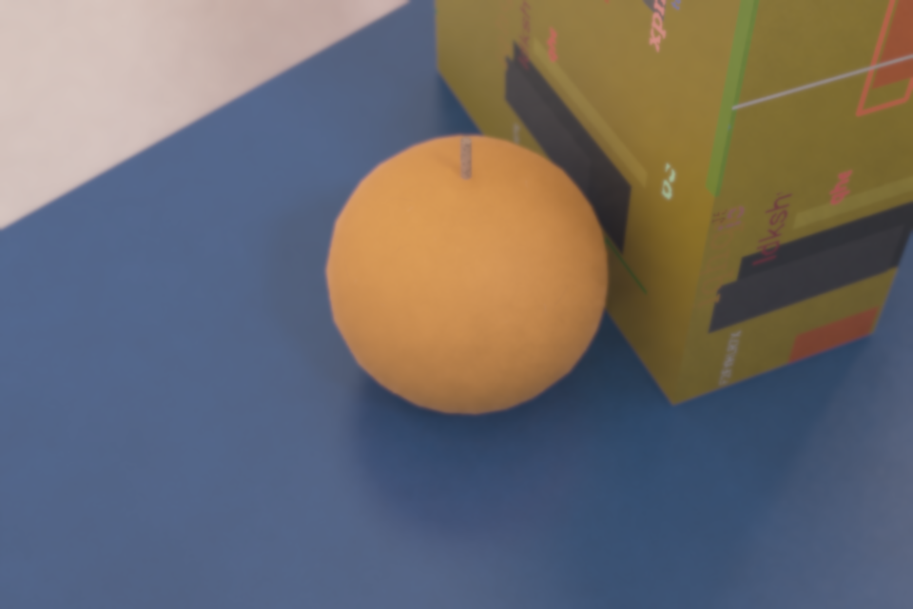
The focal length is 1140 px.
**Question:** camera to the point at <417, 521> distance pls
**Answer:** About 26.8cm.

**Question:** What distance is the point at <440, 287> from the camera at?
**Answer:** About 24.6cm.

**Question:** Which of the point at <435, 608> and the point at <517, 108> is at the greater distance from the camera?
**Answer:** The point at <517, 108>.

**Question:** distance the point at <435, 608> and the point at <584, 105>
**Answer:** About 12.7cm.

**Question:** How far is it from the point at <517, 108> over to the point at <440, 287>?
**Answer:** About 10.0cm.

